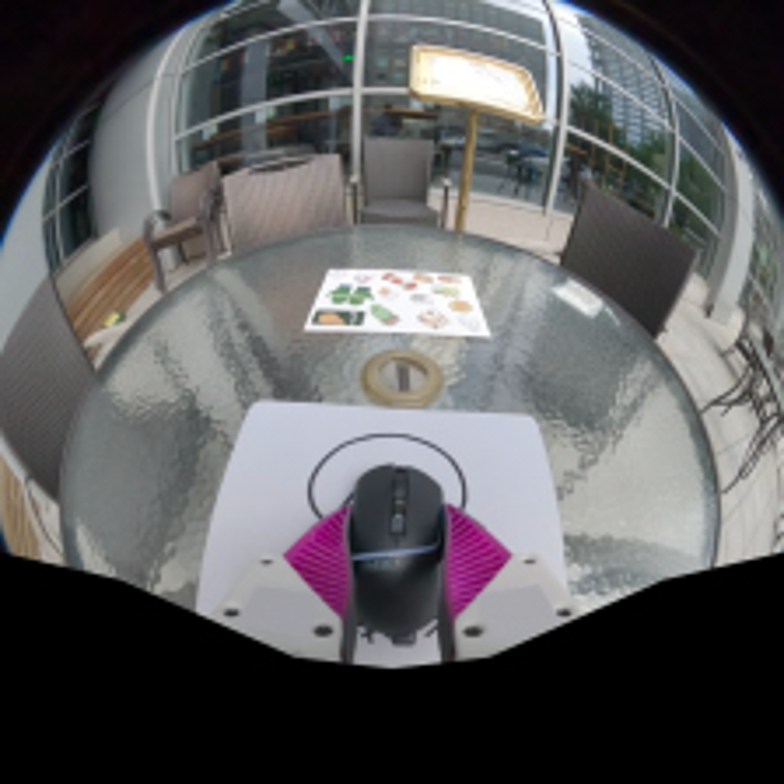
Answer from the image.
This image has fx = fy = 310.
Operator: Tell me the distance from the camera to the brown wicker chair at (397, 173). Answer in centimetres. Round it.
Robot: 182 centimetres
